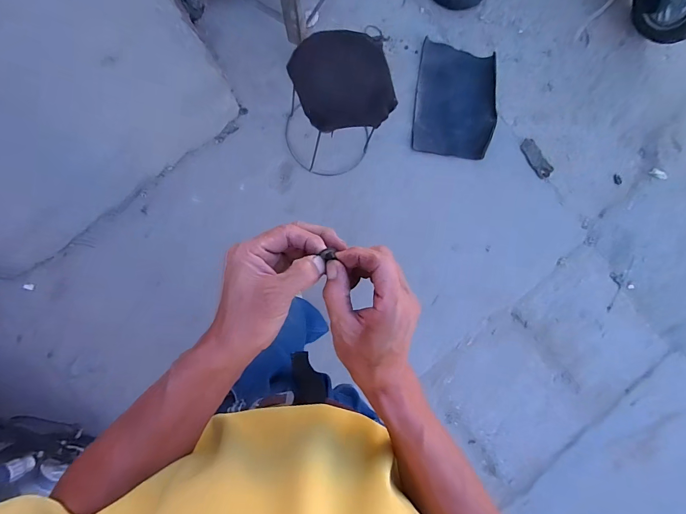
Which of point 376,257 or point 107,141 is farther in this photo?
point 107,141

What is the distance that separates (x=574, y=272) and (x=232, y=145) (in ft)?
4.865

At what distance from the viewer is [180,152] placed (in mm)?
1450

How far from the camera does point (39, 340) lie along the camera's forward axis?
1.235 meters

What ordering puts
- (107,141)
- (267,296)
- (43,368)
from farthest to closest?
(107,141) > (43,368) > (267,296)

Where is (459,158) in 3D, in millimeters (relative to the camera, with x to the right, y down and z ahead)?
(478, -406, 1472)

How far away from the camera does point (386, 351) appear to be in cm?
30.1

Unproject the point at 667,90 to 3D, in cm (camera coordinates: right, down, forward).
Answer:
(144.5, -74.3, 160.0)

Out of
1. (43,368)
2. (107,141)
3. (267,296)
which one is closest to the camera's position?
(267,296)

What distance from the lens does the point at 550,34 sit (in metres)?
1.527

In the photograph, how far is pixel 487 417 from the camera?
4.707ft

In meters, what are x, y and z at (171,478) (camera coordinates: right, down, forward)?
(-0.145, 0.187, 0.302)

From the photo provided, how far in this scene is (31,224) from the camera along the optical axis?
1.319 meters

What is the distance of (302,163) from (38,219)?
991 millimetres

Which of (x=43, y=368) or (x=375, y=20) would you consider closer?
(x=43, y=368)

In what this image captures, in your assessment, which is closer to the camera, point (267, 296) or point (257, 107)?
point (267, 296)

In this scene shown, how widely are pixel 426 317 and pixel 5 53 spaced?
1.744 m

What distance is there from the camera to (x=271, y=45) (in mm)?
1477

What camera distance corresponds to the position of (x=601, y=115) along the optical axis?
1.535 metres

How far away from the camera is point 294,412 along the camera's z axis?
1.278 ft

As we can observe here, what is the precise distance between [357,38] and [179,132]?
0.818 m

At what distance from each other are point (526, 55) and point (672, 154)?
0.758 metres

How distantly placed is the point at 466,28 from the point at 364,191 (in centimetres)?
80.8
